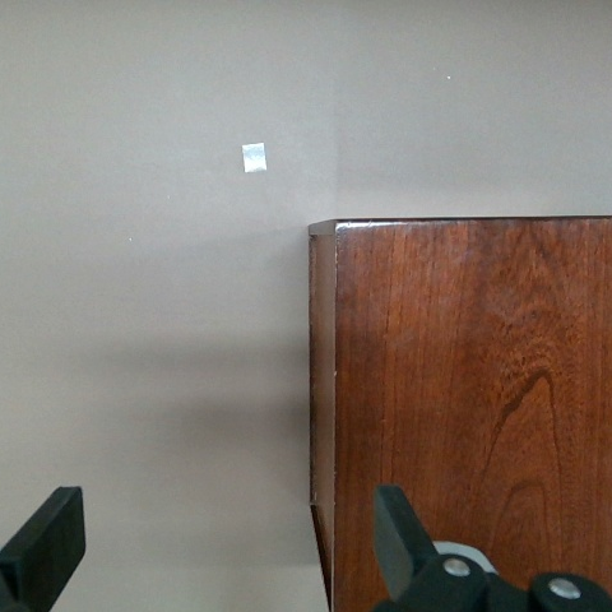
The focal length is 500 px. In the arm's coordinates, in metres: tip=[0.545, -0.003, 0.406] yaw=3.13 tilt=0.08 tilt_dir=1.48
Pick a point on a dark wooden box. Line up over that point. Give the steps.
Dark wooden box: pixel (487, 366)
Where the gripper would land: (253, 305)
Offset right in the image ≈ 0.178 m
Offset up in the image ≈ -0.018 m
Image right, in the arm's axes = (cos(yaw), sin(yaw)) = (cos(3.13), sin(3.13)) = (-1.000, 0.012)
Image up, in the arm's axes = (-sin(yaw), cos(yaw)) = (-0.012, -1.000)
Move = offset right · image right + offset up · image up = 0.178 · (-1.000, 0.012) + (-0.018) · (-0.012, -1.000) = (-0.178, 0.020) m
Goal = tip + move = (0.545, -0.003) + (-0.178, 0.020) = (0.367, 0.017) m
Length of the move = √((-0.178)² + 0.020²) = 0.179 m
Lined up to begin with (within 0.02 m)? 0.179 ≥ 0.02, so no
